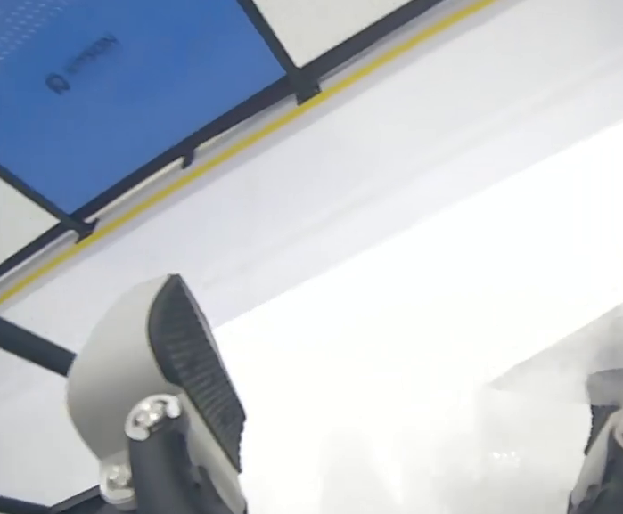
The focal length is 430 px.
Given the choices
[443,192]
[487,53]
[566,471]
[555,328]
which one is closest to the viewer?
[566,471]

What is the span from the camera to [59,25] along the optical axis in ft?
6.64

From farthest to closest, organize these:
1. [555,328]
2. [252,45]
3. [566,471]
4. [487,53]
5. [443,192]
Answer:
[252,45] → [487,53] → [443,192] → [555,328] → [566,471]

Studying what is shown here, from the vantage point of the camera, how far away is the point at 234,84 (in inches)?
87.80

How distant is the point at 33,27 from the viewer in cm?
202.7

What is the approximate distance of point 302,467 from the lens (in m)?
0.21

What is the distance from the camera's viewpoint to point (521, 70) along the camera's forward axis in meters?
1.37

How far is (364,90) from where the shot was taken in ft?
6.31

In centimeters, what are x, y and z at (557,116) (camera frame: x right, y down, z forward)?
(70.0, -41.4, 114.3)

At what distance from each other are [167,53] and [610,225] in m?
2.27

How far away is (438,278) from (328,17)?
2.10 meters

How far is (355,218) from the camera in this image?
1.40m

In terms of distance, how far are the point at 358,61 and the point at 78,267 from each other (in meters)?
1.81

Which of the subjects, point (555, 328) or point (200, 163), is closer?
point (555, 328)

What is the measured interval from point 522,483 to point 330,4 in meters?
2.21

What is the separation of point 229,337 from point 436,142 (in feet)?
4.16

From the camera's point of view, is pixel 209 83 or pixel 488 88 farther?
pixel 209 83

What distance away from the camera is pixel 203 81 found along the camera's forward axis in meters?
2.22

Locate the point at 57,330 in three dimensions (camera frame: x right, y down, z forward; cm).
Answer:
(-117.5, 34.5, 218.4)

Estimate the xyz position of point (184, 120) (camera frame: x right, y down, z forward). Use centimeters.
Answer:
(-63.3, -68.5, 235.0)

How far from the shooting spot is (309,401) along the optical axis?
235 mm

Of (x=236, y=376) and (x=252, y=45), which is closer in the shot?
(x=236, y=376)

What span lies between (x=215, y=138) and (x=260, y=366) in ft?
7.61
